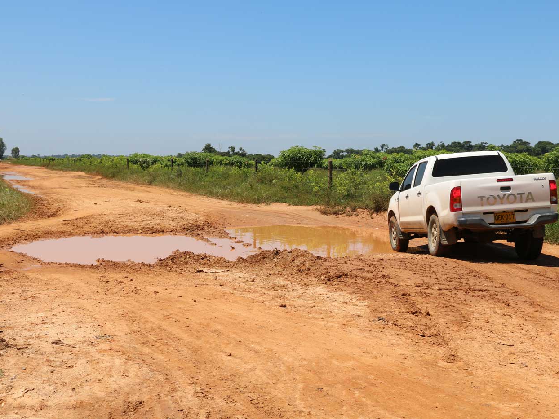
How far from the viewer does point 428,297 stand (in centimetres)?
707

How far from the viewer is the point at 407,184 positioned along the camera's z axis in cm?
1157

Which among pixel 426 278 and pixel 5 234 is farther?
pixel 5 234

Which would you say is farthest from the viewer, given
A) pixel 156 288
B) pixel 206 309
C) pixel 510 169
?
pixel 510 169

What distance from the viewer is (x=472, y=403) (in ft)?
12.9

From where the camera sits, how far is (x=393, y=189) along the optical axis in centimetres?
1162

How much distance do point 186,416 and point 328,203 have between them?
1736cm

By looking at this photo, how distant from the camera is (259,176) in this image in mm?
27136

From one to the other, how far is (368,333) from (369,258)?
4.46 m

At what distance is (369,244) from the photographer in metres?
13.4

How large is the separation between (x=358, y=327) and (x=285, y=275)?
10.1ft

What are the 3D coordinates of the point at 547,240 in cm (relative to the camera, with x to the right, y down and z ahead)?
(636, 74, 1233)

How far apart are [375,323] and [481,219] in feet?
12.9

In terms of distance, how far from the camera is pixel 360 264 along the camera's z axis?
925cm

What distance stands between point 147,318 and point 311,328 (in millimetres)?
1951

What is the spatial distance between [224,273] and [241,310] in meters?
2.55

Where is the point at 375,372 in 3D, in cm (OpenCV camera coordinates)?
(84, 142, 453)

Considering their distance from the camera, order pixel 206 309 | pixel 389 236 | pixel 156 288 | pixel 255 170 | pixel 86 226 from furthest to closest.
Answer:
pixel 255 170 > pixel 86 226 > pixel 389 236 > pixel 156 288 > pixel 206 309

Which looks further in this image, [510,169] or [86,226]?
[86,226]

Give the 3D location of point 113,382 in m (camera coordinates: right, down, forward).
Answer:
(-1.36, 1.42, 4.29)

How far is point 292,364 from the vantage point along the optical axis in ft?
15.4

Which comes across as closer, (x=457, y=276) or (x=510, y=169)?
(x=457, y=276)

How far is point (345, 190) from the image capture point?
21.0 metres
